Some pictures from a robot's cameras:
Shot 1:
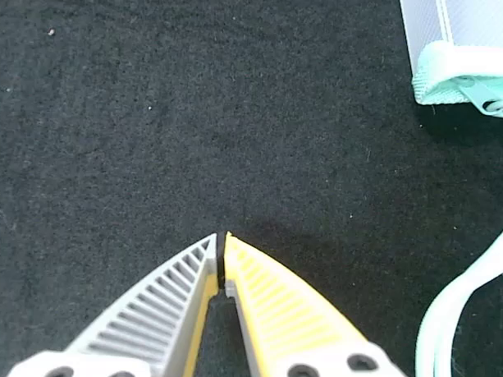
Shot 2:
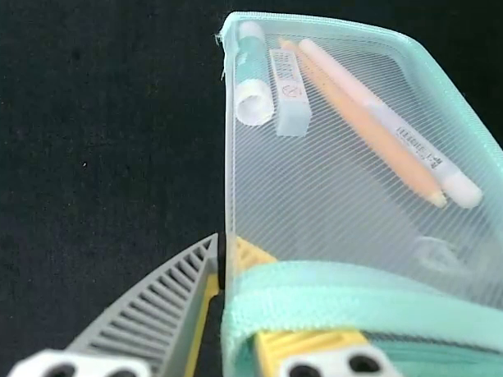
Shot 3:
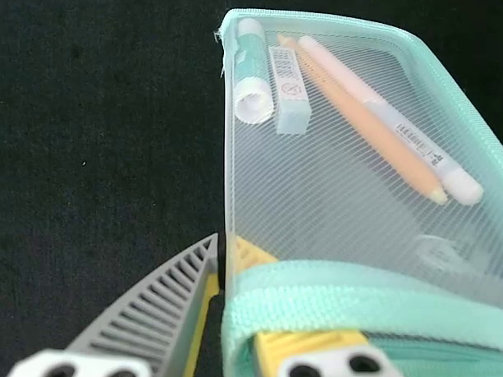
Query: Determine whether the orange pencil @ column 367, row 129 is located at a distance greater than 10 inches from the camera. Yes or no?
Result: No.
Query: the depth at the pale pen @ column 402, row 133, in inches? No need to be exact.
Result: 7 inches.
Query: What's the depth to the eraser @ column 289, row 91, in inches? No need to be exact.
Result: 8 inches.
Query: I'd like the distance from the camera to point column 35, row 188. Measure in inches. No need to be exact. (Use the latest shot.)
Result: 11 inches.
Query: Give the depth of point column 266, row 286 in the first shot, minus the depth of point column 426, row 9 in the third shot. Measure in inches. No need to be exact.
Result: -6 inches.
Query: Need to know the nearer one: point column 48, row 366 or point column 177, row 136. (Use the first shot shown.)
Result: Point column 48, row 366.
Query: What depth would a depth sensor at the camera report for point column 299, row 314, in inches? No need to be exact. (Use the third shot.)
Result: 3 inches.
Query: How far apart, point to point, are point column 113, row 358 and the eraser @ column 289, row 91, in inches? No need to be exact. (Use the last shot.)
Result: 6 inches.
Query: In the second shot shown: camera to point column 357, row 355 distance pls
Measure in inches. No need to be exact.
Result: 3 inches.
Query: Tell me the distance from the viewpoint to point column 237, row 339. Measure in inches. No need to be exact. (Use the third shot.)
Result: 4 inches.
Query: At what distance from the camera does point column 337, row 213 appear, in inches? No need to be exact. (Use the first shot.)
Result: 7 inches.
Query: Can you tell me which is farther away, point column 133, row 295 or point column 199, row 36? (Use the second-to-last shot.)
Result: Point column 199, row 36.
